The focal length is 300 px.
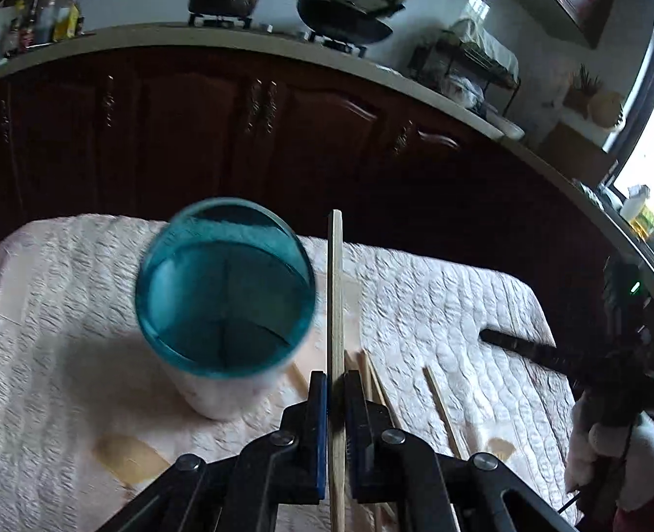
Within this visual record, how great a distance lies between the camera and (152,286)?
0.572ft

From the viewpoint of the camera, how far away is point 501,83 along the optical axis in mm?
1089

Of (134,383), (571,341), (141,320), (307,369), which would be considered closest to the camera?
(141,320)

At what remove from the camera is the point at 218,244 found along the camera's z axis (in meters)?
0.220

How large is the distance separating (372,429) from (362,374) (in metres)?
0.229

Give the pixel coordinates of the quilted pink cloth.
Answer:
[52, 348]

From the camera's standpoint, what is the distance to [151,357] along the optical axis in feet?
0.780

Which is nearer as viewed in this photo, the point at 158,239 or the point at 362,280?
the point at 158,239

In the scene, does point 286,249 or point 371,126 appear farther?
point 371,126

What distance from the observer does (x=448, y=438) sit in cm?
26.8

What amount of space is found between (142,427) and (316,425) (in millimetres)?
204

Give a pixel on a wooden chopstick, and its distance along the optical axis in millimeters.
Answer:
(337, 289), 134 millimeters

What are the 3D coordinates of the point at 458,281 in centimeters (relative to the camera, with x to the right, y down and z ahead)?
(19.7, 2.0, 42.0)

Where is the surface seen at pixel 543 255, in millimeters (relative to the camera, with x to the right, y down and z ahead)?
(647, -51, 732)

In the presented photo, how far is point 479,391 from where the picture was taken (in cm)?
33.2

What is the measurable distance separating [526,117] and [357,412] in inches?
68.21

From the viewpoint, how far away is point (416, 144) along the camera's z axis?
2.890ft

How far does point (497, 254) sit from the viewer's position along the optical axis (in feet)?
2.965

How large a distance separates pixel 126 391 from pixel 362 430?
0.234 meters

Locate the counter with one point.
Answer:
[232, 40]

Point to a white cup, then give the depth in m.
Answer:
(226, 299), 0.221 m
